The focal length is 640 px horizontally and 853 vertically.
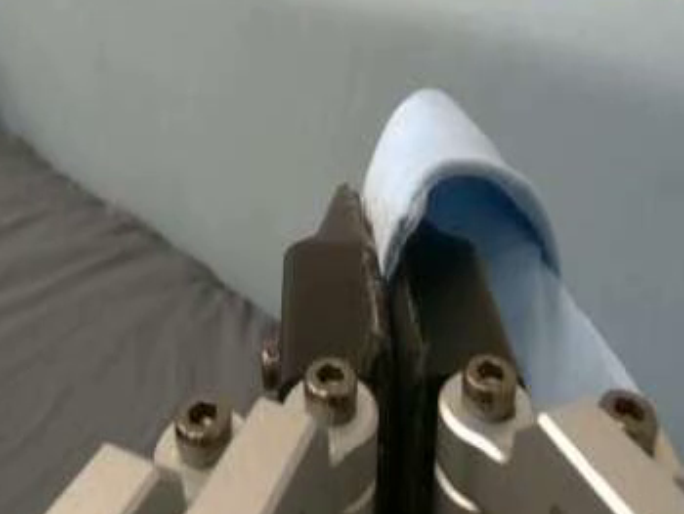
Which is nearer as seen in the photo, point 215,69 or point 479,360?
point 479,360

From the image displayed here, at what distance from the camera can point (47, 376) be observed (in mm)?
750

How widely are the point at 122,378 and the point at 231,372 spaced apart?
0.131 metres

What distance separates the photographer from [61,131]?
3.750 ft

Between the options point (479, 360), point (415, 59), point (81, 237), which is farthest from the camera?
point (81, 237)

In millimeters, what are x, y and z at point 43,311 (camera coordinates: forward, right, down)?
(834, -400, 55)

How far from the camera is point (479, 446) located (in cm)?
8.7

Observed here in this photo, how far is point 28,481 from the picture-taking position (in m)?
0.644

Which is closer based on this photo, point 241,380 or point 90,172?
point 241,380

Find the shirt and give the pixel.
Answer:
(440,161)

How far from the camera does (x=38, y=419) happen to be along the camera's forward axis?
0.703m

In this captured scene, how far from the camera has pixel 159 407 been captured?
2.368 ft

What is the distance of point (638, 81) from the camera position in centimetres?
52.8

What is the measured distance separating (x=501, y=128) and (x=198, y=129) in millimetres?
458

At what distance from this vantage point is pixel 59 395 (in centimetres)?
73.0

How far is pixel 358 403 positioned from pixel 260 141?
0.745 metres

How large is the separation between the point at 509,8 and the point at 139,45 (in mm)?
566

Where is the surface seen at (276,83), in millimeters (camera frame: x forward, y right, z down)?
(772, -81, -160)
